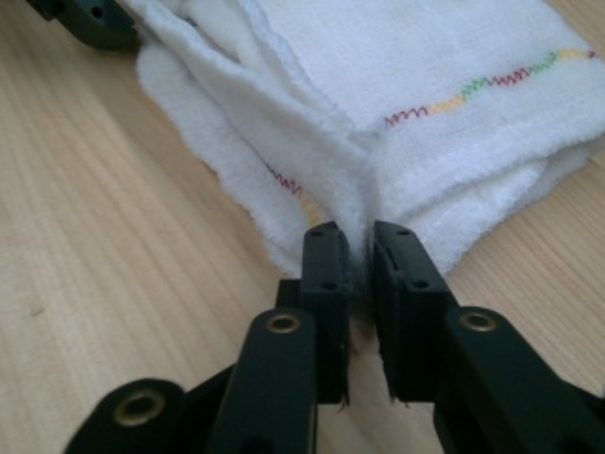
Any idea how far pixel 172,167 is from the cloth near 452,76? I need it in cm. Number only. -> 9.3
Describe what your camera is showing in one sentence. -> Black gripper fingers are pinching a folded white cloth with colourful zigzag stitching on a pale wooden surface, and part of another dark object is visible at the top left.
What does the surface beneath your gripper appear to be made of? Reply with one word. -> Wood
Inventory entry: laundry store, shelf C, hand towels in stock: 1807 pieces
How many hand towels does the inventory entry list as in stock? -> The entry lists 1807 pieces in stock.
